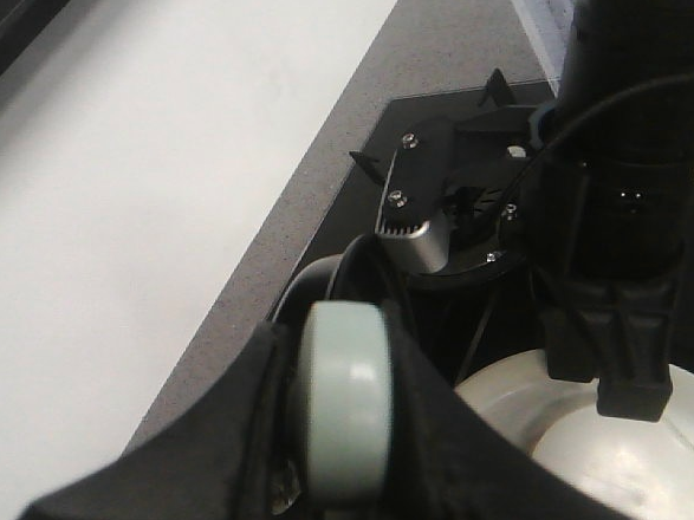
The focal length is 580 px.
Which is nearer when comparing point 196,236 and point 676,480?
point 676,480

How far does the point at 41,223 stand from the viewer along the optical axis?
0.504m

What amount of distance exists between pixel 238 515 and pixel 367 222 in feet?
1.706

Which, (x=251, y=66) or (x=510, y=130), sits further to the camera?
(x=251, y=66)

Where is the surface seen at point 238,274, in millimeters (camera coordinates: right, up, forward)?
(-124, -17, 661)

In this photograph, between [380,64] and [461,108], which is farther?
[380,64]

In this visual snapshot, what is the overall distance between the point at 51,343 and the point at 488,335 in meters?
0.382

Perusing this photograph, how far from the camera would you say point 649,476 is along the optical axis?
300 millimetres

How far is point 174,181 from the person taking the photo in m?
0.595

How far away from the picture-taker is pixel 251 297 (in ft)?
2.046

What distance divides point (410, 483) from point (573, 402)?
0.266m

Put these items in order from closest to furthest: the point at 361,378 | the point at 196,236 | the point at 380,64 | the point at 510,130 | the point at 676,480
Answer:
the point at 361,378 < the point at 510,130 < the point at 676,480 < the point at 196,236 < the point at 380,64

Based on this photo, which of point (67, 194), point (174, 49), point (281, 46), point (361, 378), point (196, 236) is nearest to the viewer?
point (361, 378)

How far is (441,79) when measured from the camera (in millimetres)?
652

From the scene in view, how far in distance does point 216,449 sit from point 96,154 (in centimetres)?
51.9

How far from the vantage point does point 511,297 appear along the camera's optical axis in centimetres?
43.4

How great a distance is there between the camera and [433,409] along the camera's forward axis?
0.286ft

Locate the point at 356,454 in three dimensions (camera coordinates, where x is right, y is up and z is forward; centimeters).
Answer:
(0.1, -3.0, 9.2)

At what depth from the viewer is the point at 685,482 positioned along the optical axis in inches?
11.72

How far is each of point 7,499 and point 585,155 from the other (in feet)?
1.792

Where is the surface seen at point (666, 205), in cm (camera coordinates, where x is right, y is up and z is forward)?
(11.5, 2.0, 21.2)

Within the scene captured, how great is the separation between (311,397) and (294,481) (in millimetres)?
15

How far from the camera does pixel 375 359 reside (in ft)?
0.321
